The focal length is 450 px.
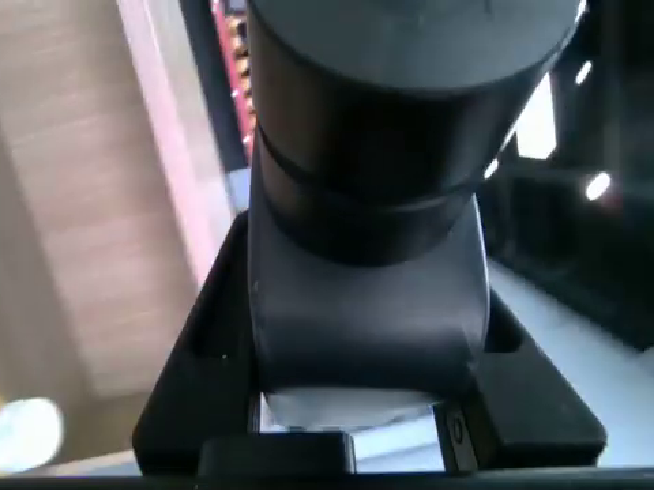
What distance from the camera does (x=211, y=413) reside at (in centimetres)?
7.1

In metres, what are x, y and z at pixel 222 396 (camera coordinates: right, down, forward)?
(-0.018, 0.026, 0.074)

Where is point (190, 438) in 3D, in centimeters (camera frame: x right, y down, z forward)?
(-2.1, 3.0, 6.7)

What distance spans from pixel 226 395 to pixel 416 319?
3.4cm

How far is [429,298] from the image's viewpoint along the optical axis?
0.074m

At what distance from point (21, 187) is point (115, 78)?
19.1 cm

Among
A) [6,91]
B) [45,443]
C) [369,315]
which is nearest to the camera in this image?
[369,315]

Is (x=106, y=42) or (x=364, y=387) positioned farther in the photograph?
(x=106, y=42)

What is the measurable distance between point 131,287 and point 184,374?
636 mm

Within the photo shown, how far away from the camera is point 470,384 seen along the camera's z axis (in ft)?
0.265

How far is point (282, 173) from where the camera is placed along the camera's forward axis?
0.062m

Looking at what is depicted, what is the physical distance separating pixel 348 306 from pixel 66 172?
2.064 feet

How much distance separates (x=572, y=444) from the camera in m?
0.070

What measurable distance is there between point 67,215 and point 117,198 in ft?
0.235

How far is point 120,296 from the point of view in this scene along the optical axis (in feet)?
2.136

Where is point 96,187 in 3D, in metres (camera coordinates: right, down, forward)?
(-0.322, -0.081, 0.597)

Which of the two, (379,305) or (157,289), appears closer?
(379,305)

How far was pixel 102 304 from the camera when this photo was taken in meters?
0.638

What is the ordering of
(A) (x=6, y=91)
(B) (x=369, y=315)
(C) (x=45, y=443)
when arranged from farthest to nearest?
(A) (x=6, y=91) → (C) (x=45, y=443) → (B) (x=369, y=315)

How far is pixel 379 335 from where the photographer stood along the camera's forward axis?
0.241 feet

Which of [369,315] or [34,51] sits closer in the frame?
[369,315]

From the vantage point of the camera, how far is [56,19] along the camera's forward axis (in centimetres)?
53.4
